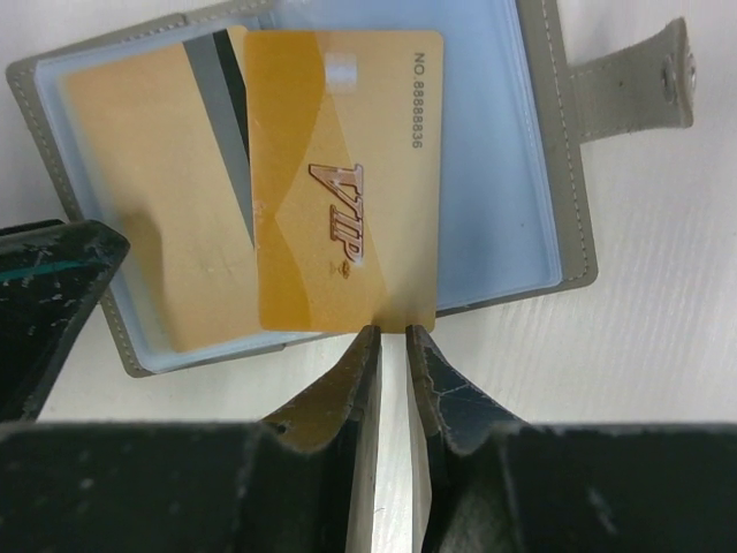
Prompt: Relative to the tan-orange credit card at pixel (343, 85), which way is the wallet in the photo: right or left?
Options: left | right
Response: right

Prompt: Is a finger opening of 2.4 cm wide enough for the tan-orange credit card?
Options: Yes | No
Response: No

